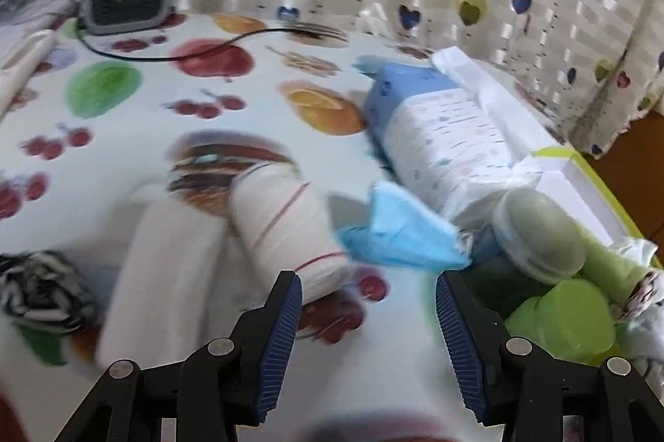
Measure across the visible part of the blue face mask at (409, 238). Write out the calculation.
Real span ≈ 4.0 cm
Endpoints: (389, 265), (430, 210)
Span in pixels = sqrt((430 - 389)^2 + (265 - 210)^2) = 69 px
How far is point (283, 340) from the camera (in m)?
0.090
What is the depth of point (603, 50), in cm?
71.7
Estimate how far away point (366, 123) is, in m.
0.318
